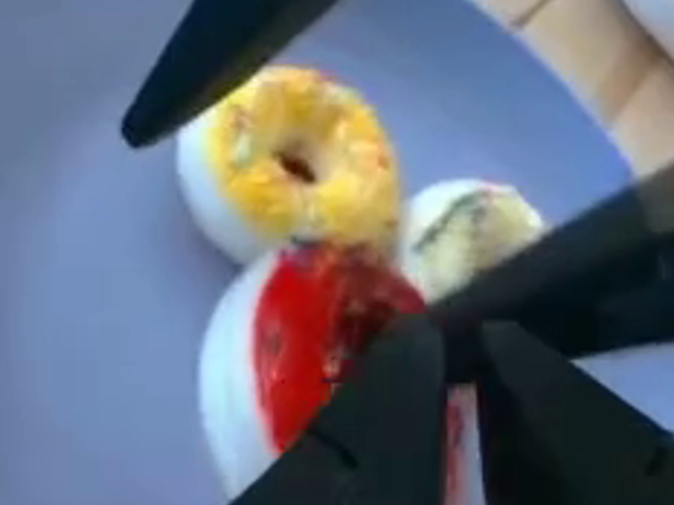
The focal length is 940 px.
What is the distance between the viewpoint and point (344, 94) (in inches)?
8.06

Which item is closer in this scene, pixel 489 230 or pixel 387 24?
pixel 489 230

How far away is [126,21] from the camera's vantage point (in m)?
0.200

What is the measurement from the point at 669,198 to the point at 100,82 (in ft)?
0.400

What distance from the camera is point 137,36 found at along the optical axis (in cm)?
20.2

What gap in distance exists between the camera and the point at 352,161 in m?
0.200

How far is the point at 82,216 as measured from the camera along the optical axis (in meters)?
0.186

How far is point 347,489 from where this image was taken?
0.220ft

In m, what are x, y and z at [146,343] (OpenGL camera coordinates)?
(-0.036, -0.017, -0.182)

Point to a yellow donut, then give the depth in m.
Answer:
(291,161), 0.203 m

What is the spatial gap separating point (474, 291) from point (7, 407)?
0.275 feet

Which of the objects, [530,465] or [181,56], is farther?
[181,56]

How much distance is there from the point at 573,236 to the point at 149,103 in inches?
2.40

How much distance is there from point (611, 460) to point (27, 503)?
11.4cm

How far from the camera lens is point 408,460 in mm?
72

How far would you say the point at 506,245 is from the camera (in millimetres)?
213

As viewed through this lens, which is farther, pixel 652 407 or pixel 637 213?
pixel 652 407

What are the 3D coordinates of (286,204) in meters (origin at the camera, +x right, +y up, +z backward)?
(-0.010, 0.010, -0.184)
